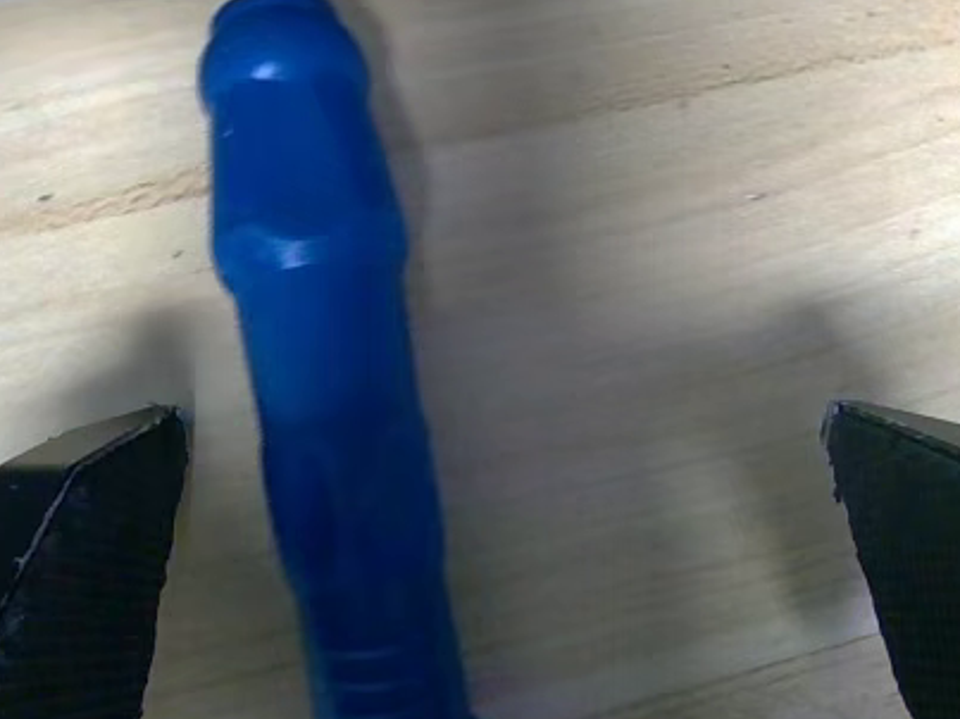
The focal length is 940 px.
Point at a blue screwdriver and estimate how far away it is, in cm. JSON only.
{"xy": [310, 241], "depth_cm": 9.8}
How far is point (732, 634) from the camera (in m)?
0.109
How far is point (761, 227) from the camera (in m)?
0.123
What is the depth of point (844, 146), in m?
0.127
